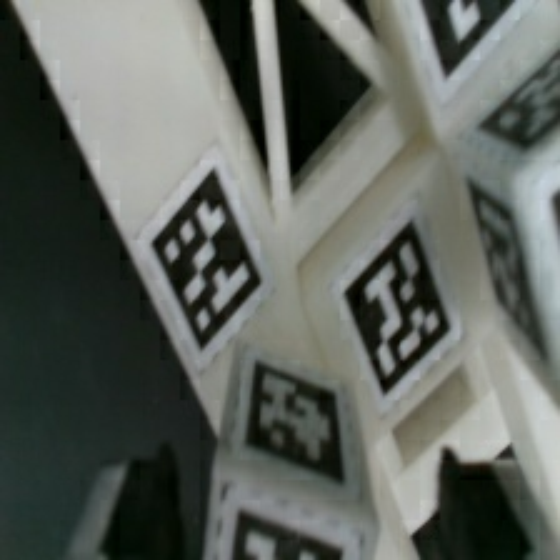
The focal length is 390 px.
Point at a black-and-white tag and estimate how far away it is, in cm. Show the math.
Location: (203, 251)
Edge pixels: (157, 279), (257, 239)
Size in the image = √((257 - 157)² + (279 - 239)²) = 108 px
Real size ≈ 2.6 cm
Depth = focal length × real size / size in the image = 390 × 2.6 / 108 = 9.4 cm
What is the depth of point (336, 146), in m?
0.110
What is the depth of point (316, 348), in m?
0.104
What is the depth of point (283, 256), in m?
0.103
